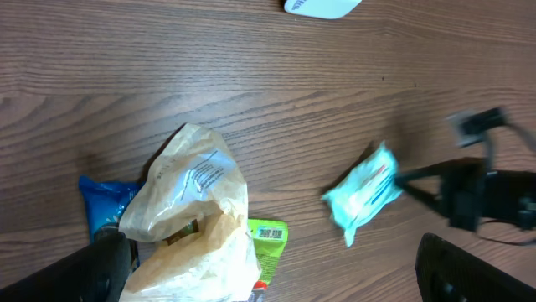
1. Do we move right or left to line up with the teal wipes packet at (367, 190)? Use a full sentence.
The side of the gripper that the teal wipes packet at (367, 190) is on is the right.
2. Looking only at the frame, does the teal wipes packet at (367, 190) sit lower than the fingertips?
No.
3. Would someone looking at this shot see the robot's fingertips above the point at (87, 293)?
Yes.
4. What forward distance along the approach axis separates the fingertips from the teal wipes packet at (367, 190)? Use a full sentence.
Projected onto the approach axis, the distance from the fingertips to the teal wipes packet at (367, 190) comes to 23.3 centimeters.
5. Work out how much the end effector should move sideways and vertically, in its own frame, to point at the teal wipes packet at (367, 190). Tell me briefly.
You'd move 13.1 centimeters to the right and 13.3 centimeters down.
